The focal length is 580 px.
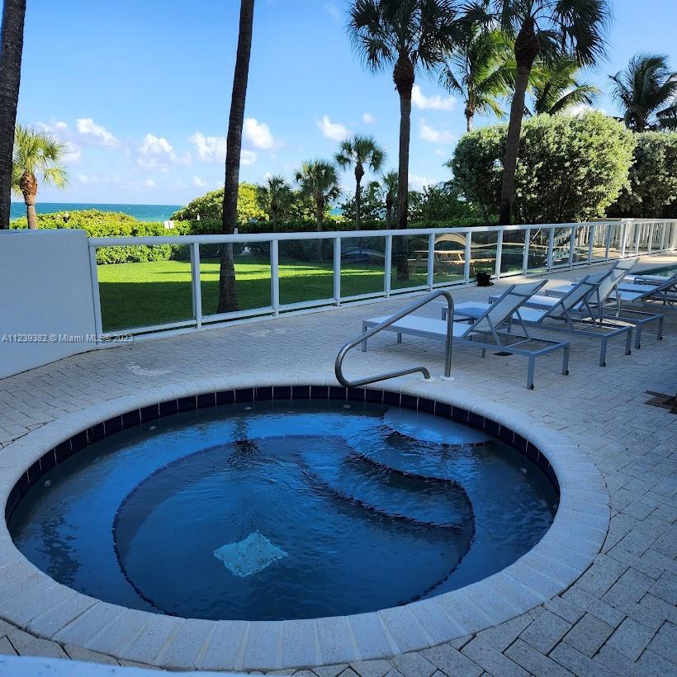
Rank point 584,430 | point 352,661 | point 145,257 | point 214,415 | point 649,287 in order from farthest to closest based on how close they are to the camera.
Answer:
point 649,287 > point 145,257 > point 214,415 > point 584,430 > point 352,661

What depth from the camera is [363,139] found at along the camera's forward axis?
3897 cm

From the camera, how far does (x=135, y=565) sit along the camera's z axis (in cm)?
335

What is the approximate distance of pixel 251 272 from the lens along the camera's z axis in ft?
29.4

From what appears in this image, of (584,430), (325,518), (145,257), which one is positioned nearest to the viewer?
(325,518)

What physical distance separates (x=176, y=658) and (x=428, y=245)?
34.0ft

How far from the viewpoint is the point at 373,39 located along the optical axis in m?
17.2

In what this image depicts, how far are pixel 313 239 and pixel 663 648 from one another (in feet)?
26.1

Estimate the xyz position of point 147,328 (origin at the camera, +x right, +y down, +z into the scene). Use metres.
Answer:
(-2.60, -0.14, 7.84)

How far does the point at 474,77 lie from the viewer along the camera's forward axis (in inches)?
914

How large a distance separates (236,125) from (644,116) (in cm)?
3639

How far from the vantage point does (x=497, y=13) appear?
16.9 m

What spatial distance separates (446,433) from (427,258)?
725 centimetres

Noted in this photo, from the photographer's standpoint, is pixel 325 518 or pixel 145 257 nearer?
pixel 325 518

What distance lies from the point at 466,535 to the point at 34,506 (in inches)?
115

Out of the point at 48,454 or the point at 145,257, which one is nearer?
the point at 48,454

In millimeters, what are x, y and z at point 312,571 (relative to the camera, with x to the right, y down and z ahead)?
(-147, 1317, 3262)

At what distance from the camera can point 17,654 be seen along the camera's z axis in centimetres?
227

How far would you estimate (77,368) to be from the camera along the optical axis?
6441mm

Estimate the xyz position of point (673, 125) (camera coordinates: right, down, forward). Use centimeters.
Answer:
(2304, -1463, 3975)

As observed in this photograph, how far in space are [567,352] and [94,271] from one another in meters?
5.58

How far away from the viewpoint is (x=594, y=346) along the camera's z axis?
7.76 meters

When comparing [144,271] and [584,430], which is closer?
[584,430]
